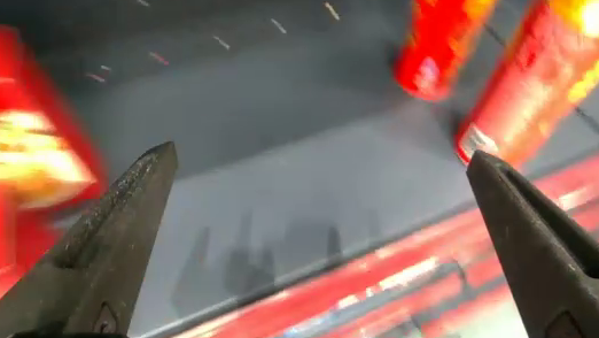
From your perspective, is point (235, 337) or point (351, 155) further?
point (351, 155)

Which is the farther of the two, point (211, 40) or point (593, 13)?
point (211, 40)

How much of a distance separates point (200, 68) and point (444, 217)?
308mm

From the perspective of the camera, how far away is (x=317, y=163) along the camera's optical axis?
36.7 cm

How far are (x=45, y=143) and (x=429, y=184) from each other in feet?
1.071

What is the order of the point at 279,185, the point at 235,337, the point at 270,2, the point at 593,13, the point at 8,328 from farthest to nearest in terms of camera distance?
1. the point at 270,2
2. the point at 279,185
3. the point at 235,337
4. the point at 593,13
5. the point at 8,328

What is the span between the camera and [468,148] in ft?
1.183

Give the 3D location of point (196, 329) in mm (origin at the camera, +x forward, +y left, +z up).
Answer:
(283, 79, -124)

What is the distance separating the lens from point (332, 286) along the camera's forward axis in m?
0.315

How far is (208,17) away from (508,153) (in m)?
0.341

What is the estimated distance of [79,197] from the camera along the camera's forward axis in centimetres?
32.0

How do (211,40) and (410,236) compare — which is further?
(211,40)

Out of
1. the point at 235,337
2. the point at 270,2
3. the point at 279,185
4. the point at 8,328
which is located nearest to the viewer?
the point at 8,328

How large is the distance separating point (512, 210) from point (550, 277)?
0.021 m

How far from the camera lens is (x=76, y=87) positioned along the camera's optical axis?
0.402m

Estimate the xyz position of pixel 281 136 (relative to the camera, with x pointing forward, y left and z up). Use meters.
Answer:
(0.382, 0.018, 0.033)

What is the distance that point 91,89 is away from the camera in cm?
40.3

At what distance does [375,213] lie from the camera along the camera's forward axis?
0.341 meters

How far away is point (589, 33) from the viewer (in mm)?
251

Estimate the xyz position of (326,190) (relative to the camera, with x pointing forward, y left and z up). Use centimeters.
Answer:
(35.1, -2.5, -2.0)

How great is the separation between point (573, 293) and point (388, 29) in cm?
45.7

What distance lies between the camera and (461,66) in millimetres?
458

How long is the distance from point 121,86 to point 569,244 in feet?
1.403
